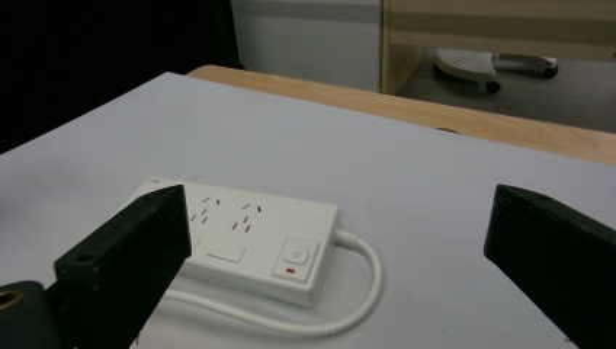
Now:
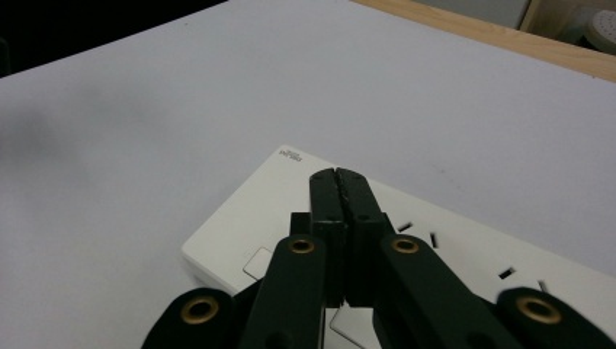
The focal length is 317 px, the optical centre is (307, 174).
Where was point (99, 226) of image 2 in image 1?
[45, 245]
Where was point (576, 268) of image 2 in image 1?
[274, 197]
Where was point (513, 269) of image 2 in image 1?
[248, 204]
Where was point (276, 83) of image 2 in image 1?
[157, 145]
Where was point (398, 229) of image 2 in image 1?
[201, 201]
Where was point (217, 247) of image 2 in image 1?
hidden
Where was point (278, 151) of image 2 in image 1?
[147, 180]
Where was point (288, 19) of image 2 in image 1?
[168, 101]
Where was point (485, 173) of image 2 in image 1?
[267, 170]
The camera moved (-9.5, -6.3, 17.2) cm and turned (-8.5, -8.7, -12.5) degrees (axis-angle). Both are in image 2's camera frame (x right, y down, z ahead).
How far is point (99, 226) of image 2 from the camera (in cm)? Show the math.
Match in image 1: (45, 245)
Lens distortion: small
Without the rotation = (45, 245) rotated by (8.5, 8.7, 12.5) degrees = (116, 146)
Parallax in y = 146 - 226 = -80 px
Pixels from centre = 146 - 174 = -28 px
Depth = (focal length × move down - pixels from centre × move ahead) / parallax = (317 × (-6.3) - (-28) × 17.2) / (-80) = (-1997.1 - (-481.6)) / (-80) = -1515.5 / (-80) = 18.9 cm
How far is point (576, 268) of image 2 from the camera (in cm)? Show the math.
Match in image 1: (274, 197)
Lens distortion: small
Without the rotation = (274, 197) rotated by (8.5, 8.7, 12.5) degrees = (323, 148)
Parallax in x = 323 - 576 = -253 px
Pixels from centre = 323 - 307 = 16 px
Depth = (focal length × move right - pixels from centre × move ahead) / parallax = (317 × (-9.5) - 16 × 17.2) / (-253) = (-3011.5 - 275.2) / (-253) = -3286.7 / (-253) = 13.0 cm
